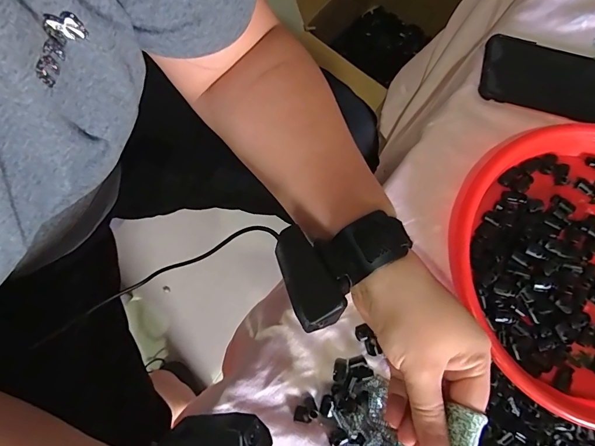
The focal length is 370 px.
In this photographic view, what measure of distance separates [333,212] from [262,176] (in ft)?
0.256

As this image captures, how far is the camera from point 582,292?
32.5 cm

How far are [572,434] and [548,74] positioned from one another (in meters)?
0.333

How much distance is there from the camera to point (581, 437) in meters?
0.305

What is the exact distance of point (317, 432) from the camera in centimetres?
30.5

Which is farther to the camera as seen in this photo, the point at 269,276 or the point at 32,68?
the point at 269,276

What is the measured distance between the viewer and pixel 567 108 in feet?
1.215

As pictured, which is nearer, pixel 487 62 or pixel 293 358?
pixel 293 358

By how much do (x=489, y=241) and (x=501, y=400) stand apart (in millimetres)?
132

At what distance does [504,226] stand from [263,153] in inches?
8.98

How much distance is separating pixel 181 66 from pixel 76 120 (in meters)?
0.088

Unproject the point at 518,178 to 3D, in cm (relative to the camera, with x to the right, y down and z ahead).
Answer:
(21.0, -4.2, 35.4)

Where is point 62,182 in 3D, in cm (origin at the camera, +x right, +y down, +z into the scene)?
(-15.7, -2.7, 24.5)

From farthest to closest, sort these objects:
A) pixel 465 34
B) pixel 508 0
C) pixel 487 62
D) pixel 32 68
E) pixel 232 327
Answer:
pixel 232 327
pixel 465 34
pixel 508 0
pixel 487 62
pixel 32 68

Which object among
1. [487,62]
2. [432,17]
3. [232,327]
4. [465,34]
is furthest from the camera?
[432,17]

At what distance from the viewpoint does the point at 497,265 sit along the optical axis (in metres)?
0.330

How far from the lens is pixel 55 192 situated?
248mm

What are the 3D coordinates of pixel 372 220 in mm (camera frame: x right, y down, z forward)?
(50, -2, 246)

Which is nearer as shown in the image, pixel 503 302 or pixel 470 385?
pixel 470 385

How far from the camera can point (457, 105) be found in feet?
1.229

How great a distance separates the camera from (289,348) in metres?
0.317

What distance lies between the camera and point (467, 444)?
0.744 feet
